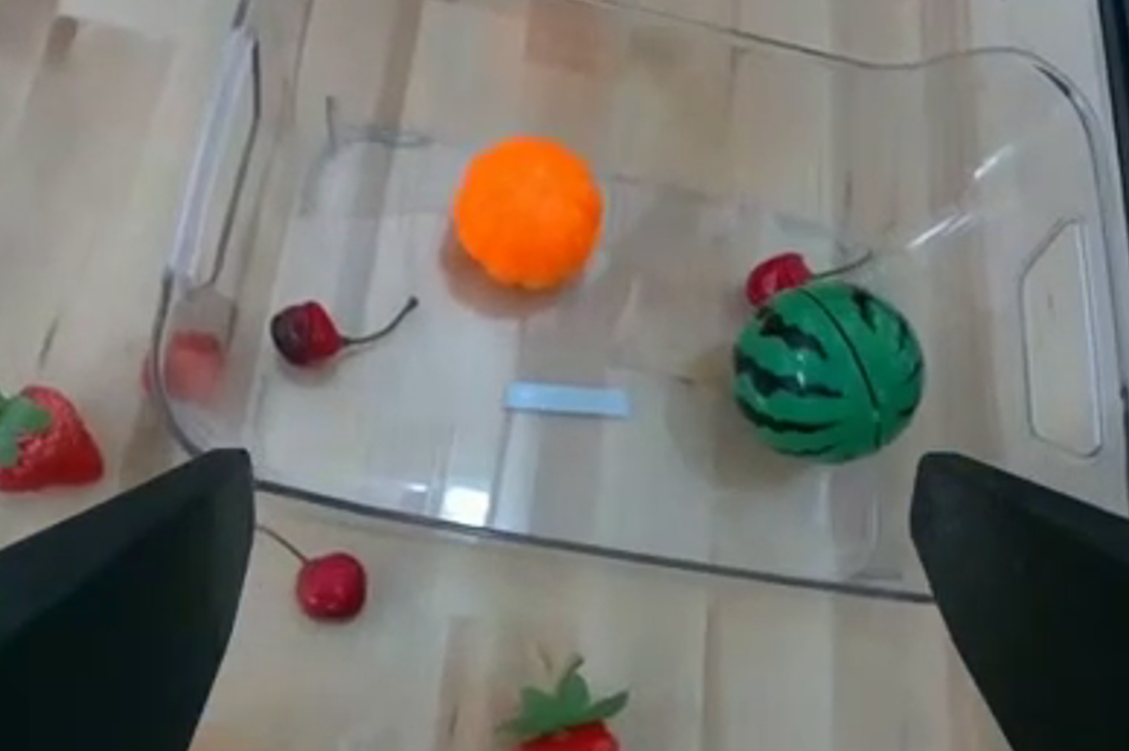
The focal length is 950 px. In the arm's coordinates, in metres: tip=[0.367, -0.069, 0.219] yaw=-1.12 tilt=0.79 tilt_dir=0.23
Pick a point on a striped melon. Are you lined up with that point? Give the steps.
Striped melon: at (827, 371)
Where the gripper would land if lowered straight down: (392, 659)
Gap right in the picture ≈ 0.128 m
Gap up in the picture ≈ 0.085 m
Picture right, in the arm's axes = (cos(yaw), sin(yaw)) = (cos(-1.12), sin(-1.12)) = (0.436, -0.900)
Picture up, in the arm's axes = (-sin(yaw), cos(yaw)) = (0.900, 0.436)
Move = gap right · picture right + gap up · picture up = 0.128 · (0.436, -0.900) + 0.085 · (0.900, 0.436) = (0.132, -0.078) m
Target = tip + move = (0.367, -0.069) + (0.132, -0.078) = (0.499, -0.147) m
Distance to move = √(0.132² + (-0.078)²) = 0.153 m
Lined up (within 0.02 m)? 0.153 ≥ 0.02, so no
